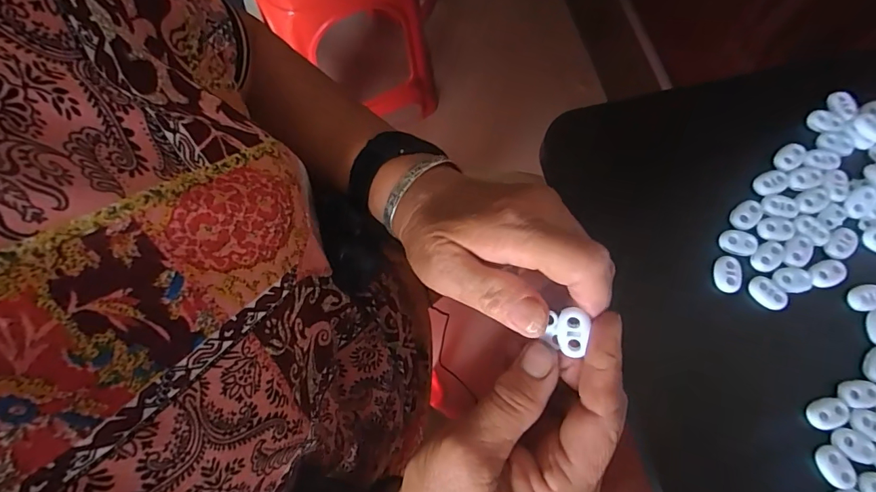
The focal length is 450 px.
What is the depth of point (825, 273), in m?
0.276
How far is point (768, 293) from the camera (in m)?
0.274
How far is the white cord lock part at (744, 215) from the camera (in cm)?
29.0
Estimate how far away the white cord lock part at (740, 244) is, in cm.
28.4
